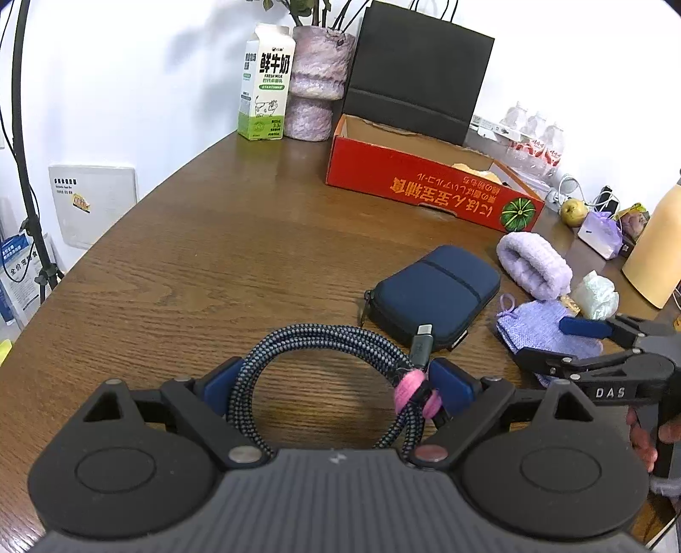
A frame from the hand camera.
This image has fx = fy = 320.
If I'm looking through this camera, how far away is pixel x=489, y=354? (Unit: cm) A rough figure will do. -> 22 centimeters
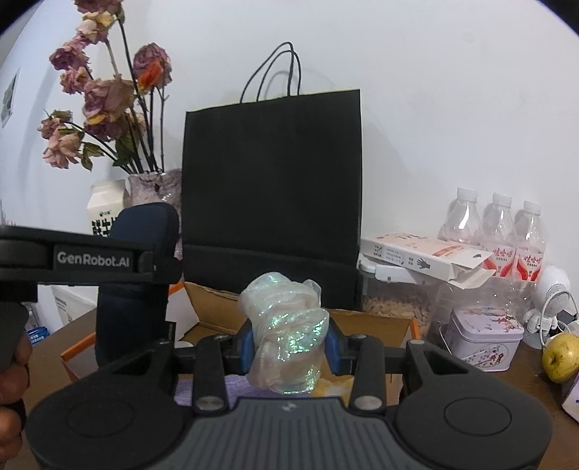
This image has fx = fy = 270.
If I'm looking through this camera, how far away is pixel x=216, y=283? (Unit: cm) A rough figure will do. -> 37 centimeters
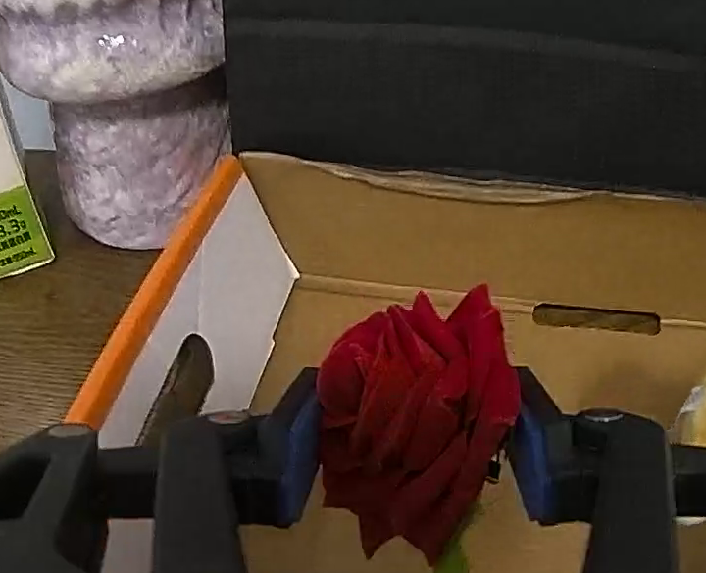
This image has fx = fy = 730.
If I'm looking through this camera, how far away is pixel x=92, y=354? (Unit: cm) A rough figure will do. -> 31 centimeters
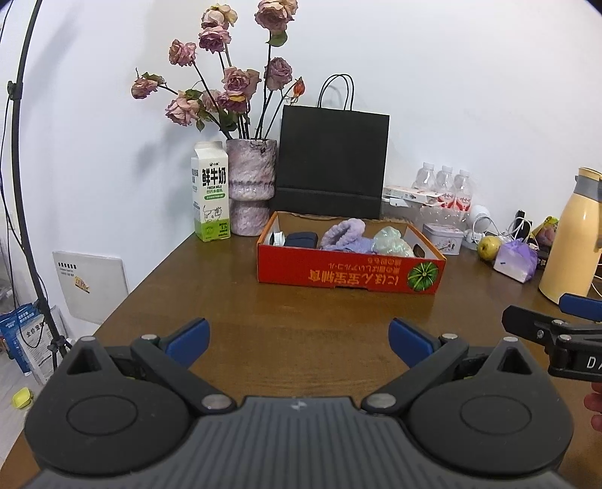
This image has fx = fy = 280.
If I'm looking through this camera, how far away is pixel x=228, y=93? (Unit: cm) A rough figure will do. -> 47 centimeters
